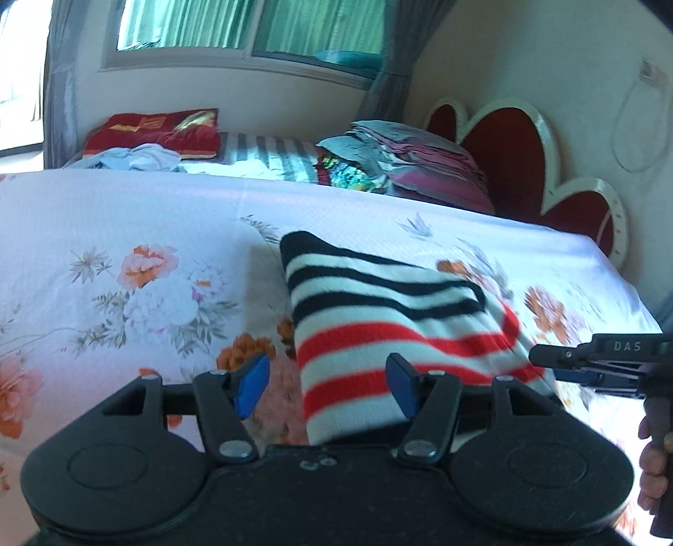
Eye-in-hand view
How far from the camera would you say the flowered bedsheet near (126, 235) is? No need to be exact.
I'd estimate 28cm.

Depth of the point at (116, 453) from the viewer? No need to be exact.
Somewhere near 5cm.

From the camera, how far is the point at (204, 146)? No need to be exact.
Around 113cm.

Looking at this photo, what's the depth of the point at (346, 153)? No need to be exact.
Around 114cm.

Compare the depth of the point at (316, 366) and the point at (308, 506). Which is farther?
The point at (316, 366).

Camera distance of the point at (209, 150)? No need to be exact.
114cm or so.

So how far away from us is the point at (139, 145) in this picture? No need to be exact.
Close to 99cm.

